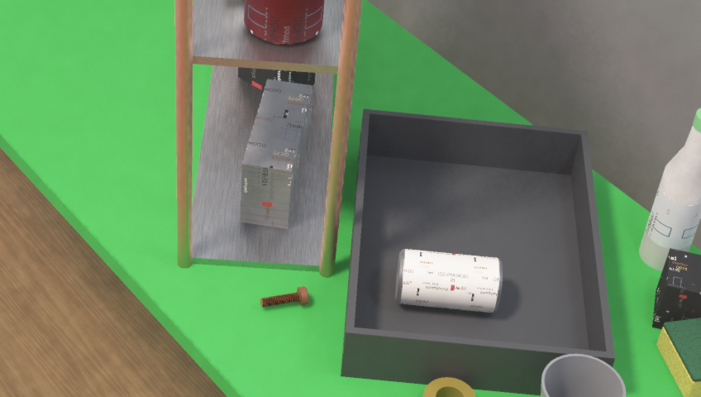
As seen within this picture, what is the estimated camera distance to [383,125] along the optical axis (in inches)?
69.42

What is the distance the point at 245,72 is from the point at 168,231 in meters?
0.317

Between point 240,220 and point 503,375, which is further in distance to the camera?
point 240,220

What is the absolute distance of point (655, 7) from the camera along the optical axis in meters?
1.924

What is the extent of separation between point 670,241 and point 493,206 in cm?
23.5

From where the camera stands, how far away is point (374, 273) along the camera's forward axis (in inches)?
64.32

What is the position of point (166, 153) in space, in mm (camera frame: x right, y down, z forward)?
(-247, -60, 1773)

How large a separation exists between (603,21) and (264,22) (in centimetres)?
76.8

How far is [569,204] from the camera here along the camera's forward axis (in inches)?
69.21

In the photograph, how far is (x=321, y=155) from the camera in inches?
70.03

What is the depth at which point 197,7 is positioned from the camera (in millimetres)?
1480

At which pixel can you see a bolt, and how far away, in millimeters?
[287,298], 1574 millimeters

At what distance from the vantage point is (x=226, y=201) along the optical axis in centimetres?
169.7

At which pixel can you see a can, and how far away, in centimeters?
(449, 280), 155.5 centimeters

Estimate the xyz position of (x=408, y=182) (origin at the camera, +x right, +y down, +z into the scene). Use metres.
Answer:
(0.078, -0.022, 1.765)

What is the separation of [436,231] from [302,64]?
14.69 inches

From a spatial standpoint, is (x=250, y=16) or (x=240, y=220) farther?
(x=240, y=220)

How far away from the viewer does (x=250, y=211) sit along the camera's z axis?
1.655 metres

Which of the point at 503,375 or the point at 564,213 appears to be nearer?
the point at 503,375
